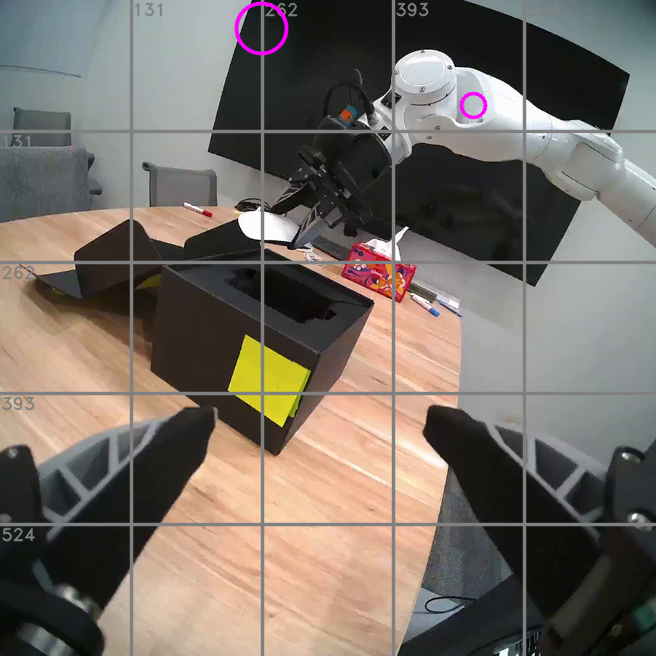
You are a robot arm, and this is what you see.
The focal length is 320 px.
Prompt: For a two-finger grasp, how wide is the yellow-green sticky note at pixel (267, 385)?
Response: Roughly 8.3 cm.

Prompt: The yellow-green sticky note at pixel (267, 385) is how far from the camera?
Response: Roughly 35.4 cm.

